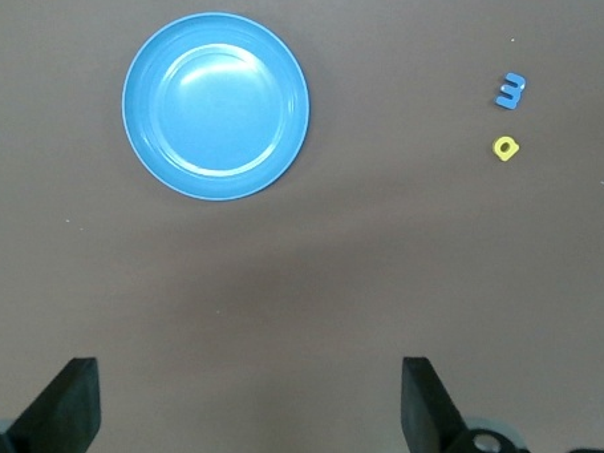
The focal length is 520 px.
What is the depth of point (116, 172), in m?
0.577
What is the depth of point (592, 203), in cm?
59.8
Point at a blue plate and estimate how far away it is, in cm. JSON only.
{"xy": [217, 98], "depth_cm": 56.1}
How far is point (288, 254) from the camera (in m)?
0.598
